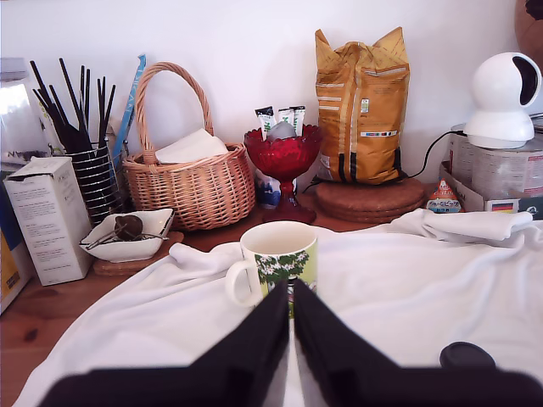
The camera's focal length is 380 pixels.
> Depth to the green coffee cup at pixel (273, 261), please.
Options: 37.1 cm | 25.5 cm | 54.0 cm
37.1 cm
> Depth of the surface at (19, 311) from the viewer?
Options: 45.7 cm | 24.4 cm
45.7 cm
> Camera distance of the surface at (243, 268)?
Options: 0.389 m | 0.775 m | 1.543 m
0.389 m
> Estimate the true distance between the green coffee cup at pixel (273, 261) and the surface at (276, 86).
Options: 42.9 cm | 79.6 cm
42.9 cm
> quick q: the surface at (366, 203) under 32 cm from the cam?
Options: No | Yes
No
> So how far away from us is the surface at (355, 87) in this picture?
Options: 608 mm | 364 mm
608 mm
